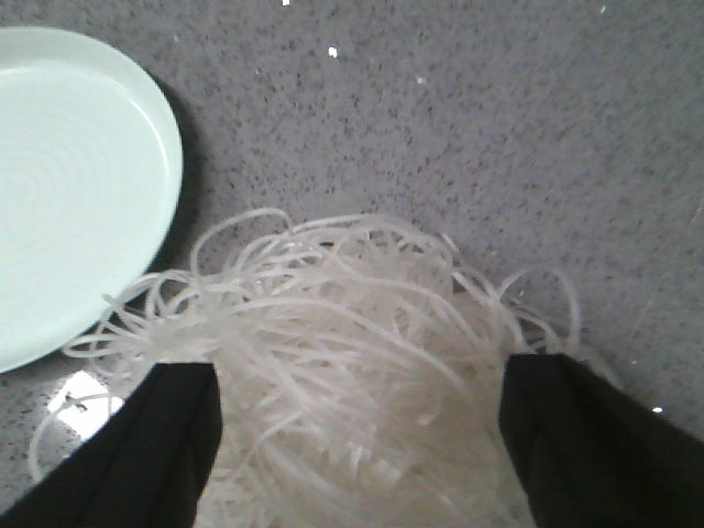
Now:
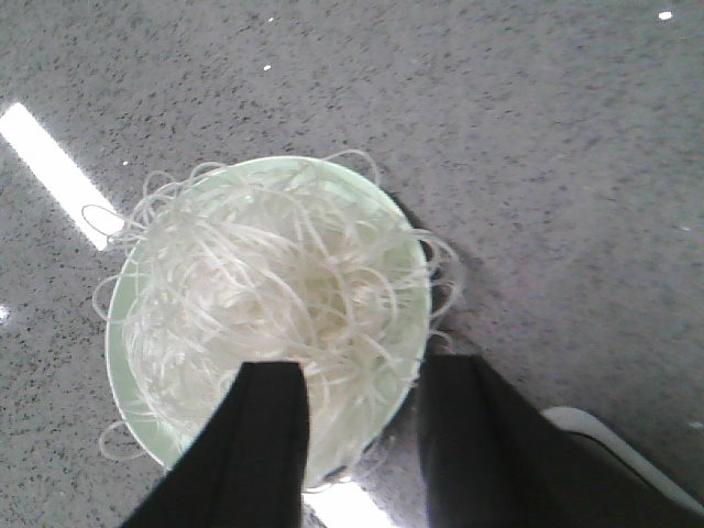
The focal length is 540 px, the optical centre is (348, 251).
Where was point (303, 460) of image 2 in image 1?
on the gripper
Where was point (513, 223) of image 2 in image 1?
[263, 73]
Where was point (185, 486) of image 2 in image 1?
on the gripper
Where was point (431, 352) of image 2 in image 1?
[187, 204]
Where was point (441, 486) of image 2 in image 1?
on the gripper
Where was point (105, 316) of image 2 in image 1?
out of view
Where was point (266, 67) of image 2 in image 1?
out of view
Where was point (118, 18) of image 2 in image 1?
out of view
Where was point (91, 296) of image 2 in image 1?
out of view
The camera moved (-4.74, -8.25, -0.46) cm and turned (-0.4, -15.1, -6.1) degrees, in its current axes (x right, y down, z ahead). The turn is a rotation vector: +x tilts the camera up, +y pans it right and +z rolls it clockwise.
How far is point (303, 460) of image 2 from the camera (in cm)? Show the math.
In image 1: it moves with the camera, so can't triangulate
Depth by eye ~ 9.5 cm
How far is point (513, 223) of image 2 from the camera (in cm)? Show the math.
In image 1: (263, 73)
Lens distortion: small
With the camera's turn undone = (263, 73) rotated by (0.4, 15.1, 6.1) degrees = (426, 69)
Shift in y = 69 - 223 = -154 px
Pixels from centre = 69 - 251 = -182 px
Depth = (focal length * move down - pixels from centre * move ahead) / shift = (540 * (-8.25) - (-182) * (-0.46)) / (-154) = (-4455 - 83.72) / (-154) = -4538.72 / (-154) = 29.5 cm
